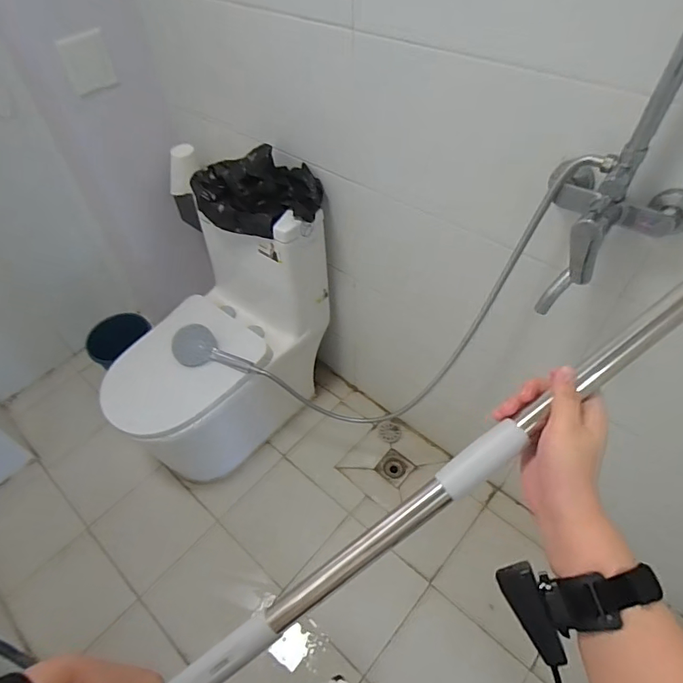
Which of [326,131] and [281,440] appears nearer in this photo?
[326,131]

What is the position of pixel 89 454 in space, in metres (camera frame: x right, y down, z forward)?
(-0.852, 0.384, 1.459)

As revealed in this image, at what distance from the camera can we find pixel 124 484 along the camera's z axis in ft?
4.682

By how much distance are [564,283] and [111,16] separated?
4.242 feet

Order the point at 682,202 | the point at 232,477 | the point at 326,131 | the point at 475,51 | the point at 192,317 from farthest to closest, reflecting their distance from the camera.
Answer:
the point at 232,477 → the point at 192,317 → the point at 326,131 → the point at 475,51 → the point at 682,202

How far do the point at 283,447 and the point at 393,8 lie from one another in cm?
122.4

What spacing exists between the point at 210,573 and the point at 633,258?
4.449 ft

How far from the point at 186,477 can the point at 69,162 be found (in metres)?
1.105

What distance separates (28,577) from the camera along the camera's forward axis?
4.135 ft

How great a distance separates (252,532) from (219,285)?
80.8 cm

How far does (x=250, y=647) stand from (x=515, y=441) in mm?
293

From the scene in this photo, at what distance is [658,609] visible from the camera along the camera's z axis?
311 mm

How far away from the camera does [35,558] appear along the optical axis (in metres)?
1.296

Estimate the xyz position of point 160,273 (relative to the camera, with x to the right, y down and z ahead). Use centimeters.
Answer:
(-76.6, -27.9, 187.0)

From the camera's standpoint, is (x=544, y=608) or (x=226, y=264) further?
(x=226, y=264)

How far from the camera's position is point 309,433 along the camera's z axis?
157.1 cm

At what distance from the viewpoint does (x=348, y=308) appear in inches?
56.95

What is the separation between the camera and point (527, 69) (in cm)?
85.7

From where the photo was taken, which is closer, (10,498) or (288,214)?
(288,214)

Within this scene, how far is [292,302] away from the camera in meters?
1.268

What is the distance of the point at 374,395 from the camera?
65.66 inches

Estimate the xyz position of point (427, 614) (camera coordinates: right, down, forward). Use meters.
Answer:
(0.230, 0.745, 1.218)

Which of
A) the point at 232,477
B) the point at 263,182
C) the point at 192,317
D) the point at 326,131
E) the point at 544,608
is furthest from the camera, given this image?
the point at 232,477
